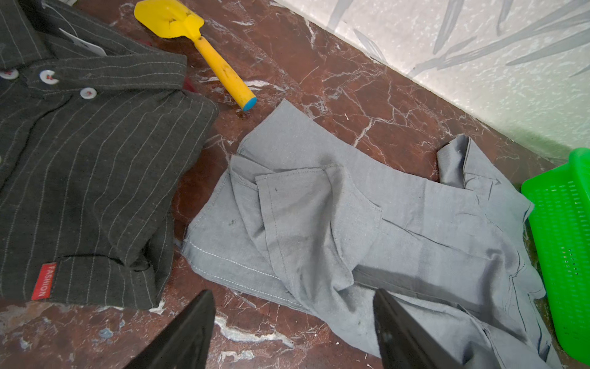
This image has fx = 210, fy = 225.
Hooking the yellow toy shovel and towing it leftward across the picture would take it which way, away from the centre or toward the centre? away from the centre
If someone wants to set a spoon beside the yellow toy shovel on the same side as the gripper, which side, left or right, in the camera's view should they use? right
